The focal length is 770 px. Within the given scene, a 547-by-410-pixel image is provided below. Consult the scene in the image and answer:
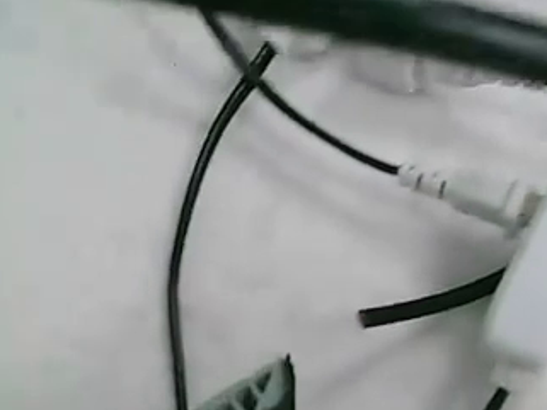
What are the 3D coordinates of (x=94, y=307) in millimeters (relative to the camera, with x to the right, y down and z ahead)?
(-55, 32, 241)

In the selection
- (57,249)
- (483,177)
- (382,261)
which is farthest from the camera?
(57,249)

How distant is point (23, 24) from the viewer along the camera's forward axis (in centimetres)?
30.1

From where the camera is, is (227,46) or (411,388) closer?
(411,388)

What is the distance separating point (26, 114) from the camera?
281 mm

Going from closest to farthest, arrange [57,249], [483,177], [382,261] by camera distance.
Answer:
1. [483,177]
2. [382,261]
3. [57,249]

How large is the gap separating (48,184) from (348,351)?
117 millimetres

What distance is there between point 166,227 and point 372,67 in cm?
8.5

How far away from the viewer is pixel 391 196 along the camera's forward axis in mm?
238

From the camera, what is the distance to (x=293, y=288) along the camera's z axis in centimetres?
23.1

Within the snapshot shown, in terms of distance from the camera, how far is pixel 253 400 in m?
0.111

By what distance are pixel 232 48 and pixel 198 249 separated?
7.2 cm

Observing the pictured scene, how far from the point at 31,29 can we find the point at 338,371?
0.579 feet

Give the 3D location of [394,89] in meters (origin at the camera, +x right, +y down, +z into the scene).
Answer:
(0.040, -0.038, 0.255)

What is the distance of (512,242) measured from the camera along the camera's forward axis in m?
0.224

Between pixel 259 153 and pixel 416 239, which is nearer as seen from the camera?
pixel 416 239

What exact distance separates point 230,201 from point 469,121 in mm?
81

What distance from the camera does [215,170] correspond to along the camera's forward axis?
0.839ft

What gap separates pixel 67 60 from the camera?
28.9 centimetres

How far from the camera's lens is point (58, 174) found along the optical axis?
0.875ft

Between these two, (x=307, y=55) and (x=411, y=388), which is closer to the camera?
(x=411, y=388)

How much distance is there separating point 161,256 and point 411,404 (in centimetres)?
9.1

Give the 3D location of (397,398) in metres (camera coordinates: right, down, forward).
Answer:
(0.034, 0.054, 0.209)
